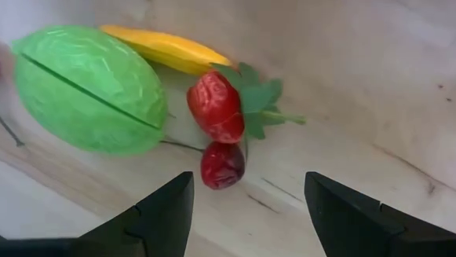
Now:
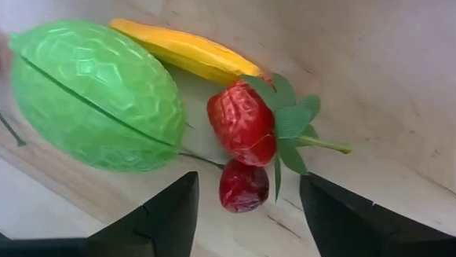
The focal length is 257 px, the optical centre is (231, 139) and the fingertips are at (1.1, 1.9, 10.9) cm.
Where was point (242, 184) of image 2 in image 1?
[220, 162]
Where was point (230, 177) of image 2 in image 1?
[209, 157]
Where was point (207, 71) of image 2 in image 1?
[185, 66]
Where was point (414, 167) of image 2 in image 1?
[367, 139]
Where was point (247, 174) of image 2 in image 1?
[224, 153]
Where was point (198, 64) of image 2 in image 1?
[177, 59]
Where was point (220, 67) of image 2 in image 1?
[195, 61]
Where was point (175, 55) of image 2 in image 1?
[157, 53]
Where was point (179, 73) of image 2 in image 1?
[162, 69]
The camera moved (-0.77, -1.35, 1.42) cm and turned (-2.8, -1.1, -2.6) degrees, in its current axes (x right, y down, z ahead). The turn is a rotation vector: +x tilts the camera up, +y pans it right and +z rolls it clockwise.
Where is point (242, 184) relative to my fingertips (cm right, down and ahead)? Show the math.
Same point in image 1: (220, 162)
Lens distortion: small
With the camera's turn undone = (220, 162) rotated by (2.8, 1.1, 2.6) degrees = (224, 149)
Parallax in y = 149 - 184 = -35 px
Pixels from centre = 149 - 139 = 10 px
Depth = (focal length · move down - pixels from centre · move ahead) / parallax = (257 · (-1.35) - 10 · 1.42) / (-35) = (-346.95 - 14.2) / (-35) = -361.15 / (-35) = 10.3 cm
Right of the camera = (x - centre x) · depth / focal length = (242 - 231) · 10.3 / 257 = 0.4 cm
Down from the camera = (y - centre y) · depth / focal length = (184 - 139) · 10.3 / 257 = 1.8 cm
From the fingertips = (right, down, depth) - fingertips = (0.4, 1.8, 10.3) - (1.1, 1.9, 10.9) = (-0.7, -0.1, -0.6) cm
Between the fingers? yes
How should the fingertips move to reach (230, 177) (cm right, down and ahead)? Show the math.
Same point in image 1: (209, 157)
Lens distortion: small
With the camera's turn undone = (209, 157) rotated by (2.8, 1.1, 2.6) degrees = (213, 143)
Parallax in y = 143 - 177 = -34 px
Pixels from centre = 143 - 139 = 4 px
Depth = (focal length · move down - pixels from centre · move ahead) / parallax = (257 · (-1.35) - 4 · 1.42) / (-34) = (-346.95 - 5.68) / (-34) = -352.63 / (-34) = 10.4 cm
Right of the camera = (x - centre x) · depth / focal length = (230 - 231) · 10.4 / 257 = 0.0 cm
Down from the camera = (y - centre y) · depth / focal length = (177 - 139) · 10.4 / 257 = 1.5 cm
From the fingertips = (right, down, depth) - fingertips = (0.0, 1.5, 10.4) - (1.1, 1.9, 10.9) = (-1.1, -0.4, -0.5) cm
Between the fingers? yes
